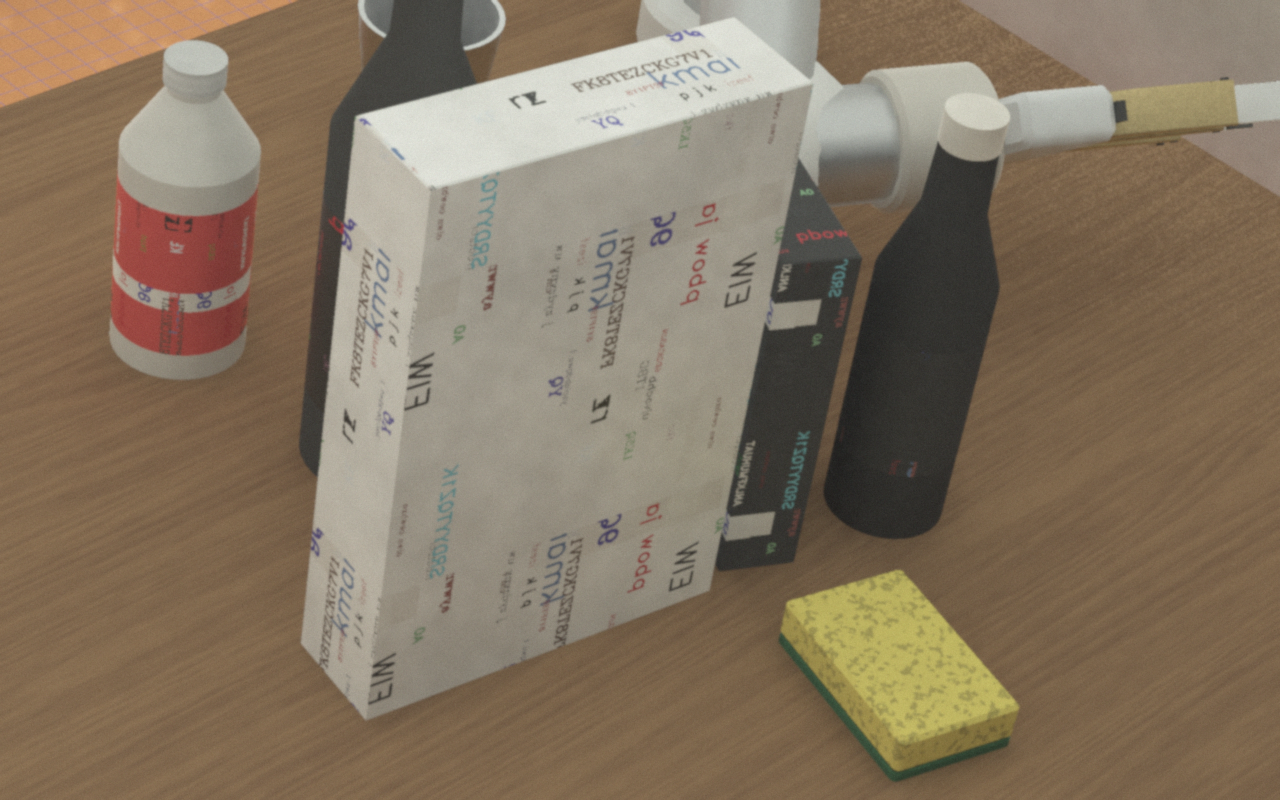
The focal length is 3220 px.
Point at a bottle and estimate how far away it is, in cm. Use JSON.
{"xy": [184, 223], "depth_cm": 153.6}
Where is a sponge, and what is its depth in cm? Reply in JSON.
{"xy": [897, 675], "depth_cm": 145.9}
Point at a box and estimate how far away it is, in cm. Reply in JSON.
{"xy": [543, 355], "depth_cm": 134.9}
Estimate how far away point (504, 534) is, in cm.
140.5
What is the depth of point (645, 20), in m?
1.880
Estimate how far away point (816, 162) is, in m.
1.620
